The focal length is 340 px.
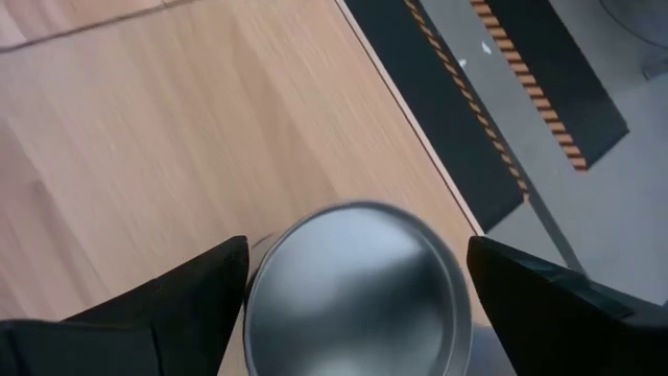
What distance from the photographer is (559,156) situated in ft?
5.018

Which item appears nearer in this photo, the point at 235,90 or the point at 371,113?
the point at 235,90

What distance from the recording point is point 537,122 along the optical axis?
1517mm

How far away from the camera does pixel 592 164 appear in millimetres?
1579

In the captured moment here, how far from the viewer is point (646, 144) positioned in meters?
1.758

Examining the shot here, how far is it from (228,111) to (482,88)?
1492mm

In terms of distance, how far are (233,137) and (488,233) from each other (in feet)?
4.392

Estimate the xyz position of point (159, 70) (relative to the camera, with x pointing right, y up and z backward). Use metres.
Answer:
(-0.095, 0.066, -0.185)

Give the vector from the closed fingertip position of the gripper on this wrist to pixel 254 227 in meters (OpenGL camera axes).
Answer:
(-0.053, -0.002, -0.075)

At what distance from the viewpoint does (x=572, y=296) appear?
0.066 metres

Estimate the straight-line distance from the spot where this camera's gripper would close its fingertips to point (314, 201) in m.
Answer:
0.092

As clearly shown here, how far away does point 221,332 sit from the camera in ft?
0.276

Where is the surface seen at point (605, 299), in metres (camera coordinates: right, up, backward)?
(0.053, -0.021, -0.064)

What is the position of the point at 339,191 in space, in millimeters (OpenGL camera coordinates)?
(5, -1, -204)

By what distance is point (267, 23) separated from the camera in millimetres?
212

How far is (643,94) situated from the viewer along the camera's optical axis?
1.815 meters

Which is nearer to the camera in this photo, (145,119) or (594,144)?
(145,119)

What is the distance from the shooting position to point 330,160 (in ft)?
0.675

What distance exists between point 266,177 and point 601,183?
6.345 ft

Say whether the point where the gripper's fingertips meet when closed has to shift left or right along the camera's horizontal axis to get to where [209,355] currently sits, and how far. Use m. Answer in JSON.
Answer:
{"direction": "left", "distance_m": 0.039}

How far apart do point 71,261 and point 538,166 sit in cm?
167.8

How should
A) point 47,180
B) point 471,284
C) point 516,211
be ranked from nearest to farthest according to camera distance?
1. point 47,180
2. point 471,284
3. point 516,211

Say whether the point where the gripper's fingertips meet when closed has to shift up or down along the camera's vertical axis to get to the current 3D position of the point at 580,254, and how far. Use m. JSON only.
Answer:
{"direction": "down", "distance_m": 0.264}

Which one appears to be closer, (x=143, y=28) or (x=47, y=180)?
(x=47, y=180)

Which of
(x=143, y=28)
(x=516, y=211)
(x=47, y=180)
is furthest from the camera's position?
(x=516, y=211)

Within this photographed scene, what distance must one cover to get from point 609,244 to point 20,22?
201.5 centimetres

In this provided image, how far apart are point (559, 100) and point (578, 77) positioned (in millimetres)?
209
